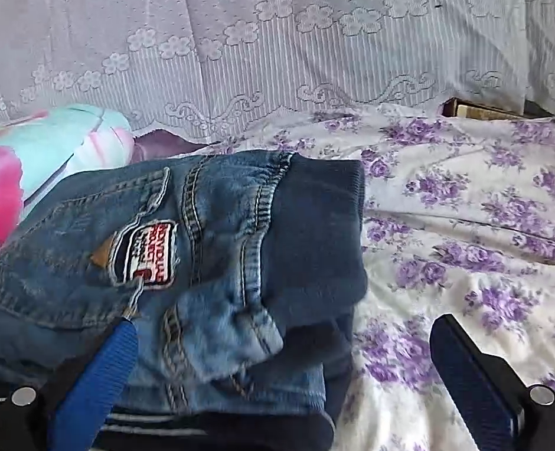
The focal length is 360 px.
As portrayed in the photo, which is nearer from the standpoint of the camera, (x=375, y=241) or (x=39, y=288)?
(x=39, y=288)

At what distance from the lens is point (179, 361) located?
122 millimetres

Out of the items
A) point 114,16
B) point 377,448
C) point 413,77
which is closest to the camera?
point 377,448

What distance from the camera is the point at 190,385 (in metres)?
0.136

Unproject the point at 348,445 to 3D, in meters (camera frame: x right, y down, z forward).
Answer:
(0.035, 0.110, 0.155)

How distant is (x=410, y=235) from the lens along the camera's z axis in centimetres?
31.3

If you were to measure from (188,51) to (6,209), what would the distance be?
33.8 cm

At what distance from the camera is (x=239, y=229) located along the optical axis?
0.521 ft

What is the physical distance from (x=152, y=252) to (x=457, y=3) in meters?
0.428

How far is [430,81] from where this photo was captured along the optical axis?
39.4 centimetres

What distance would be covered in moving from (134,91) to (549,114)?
2.040ft

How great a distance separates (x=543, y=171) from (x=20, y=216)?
598 millimetres

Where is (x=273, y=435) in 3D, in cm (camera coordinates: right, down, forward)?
(-0.2, 9.4, 14.4)

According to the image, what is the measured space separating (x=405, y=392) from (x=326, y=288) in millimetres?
107

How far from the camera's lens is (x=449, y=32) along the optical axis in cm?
36.1

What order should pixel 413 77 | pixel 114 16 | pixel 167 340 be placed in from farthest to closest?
pixel 114 16
pixel 413 77
pixel 167 340

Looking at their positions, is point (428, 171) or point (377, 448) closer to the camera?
point (377, 448)

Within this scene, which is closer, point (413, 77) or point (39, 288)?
point (39, 288)

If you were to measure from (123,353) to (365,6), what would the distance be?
44.3 centimetres

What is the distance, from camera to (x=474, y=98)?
1.292ft

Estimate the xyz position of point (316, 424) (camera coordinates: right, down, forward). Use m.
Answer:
(0.017, 0.091, 0.149)

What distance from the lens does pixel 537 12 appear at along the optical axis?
12.46 inches

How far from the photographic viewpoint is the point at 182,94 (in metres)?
0.522
